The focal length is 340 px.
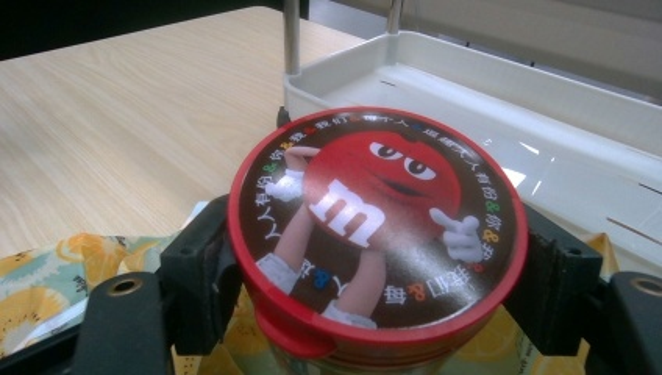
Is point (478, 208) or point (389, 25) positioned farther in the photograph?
point (389, 25)

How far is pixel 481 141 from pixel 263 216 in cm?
29.4

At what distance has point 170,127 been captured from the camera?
345mm

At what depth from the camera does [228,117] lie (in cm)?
36.3

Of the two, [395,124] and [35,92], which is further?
[35,92]

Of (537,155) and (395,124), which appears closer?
(395,124)

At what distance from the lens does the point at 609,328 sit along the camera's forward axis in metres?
0.06

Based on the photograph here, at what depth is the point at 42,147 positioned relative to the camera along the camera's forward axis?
0.31 metres

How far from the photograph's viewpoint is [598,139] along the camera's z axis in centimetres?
32.9

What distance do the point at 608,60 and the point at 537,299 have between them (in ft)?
5.37

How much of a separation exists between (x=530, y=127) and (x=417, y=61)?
0.495ft

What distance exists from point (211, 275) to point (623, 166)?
0.37m

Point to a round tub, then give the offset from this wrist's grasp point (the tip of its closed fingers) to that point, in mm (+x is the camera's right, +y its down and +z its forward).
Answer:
[375,235], offset (1, 3, -42)

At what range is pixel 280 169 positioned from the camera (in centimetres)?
8.2

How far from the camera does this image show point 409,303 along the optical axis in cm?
6.1

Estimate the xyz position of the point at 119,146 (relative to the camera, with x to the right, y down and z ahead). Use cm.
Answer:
(-19.9, -3.9, 31.9)

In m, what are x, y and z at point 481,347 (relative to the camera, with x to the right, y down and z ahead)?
(0.079, 0.084, 0.176)

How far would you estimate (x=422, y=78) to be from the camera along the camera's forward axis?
15.69 inches
